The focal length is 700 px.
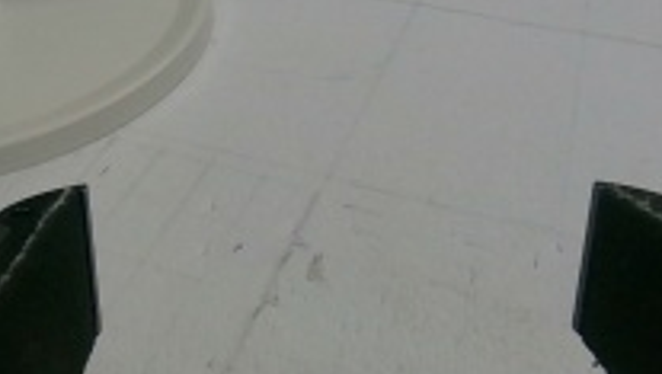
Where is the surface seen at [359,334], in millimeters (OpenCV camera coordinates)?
(7, 40, 190)

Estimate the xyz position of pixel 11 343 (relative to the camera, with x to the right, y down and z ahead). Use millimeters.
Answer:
(-34, 17, 71)

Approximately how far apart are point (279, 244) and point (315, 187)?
2.8cm

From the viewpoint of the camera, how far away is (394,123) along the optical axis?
0.850 ft

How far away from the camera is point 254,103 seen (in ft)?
0.869

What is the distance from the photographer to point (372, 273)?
20.6cm

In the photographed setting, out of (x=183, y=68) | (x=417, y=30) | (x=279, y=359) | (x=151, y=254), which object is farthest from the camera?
(x=417, y=30)

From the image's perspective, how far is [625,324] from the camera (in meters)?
0.096

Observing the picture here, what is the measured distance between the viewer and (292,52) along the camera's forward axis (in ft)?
0.956

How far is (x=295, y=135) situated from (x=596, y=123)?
11.0cm

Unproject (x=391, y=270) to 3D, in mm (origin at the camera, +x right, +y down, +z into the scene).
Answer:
(17, 25, 208)

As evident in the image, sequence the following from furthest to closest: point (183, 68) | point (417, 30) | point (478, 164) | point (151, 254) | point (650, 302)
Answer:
point (417, 30) > point (183, 68) > point (478, 164) > point (151, 254) > point (650, 302)

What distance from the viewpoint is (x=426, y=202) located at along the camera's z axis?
22.9 cm

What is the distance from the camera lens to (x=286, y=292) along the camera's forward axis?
0.656 ft

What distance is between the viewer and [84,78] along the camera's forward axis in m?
0.254

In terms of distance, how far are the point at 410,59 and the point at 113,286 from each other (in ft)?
0.513

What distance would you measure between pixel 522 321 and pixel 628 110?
0.114 meters

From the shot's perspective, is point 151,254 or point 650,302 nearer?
point 650,302

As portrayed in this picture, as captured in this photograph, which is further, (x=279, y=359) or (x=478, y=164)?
(x=478, y=164)

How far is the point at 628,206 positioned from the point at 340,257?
0.401 ft

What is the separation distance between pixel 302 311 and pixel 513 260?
66 mm

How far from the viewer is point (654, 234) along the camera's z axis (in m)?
0.090

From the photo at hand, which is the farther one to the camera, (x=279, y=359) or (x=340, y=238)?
(x=340, y=238)
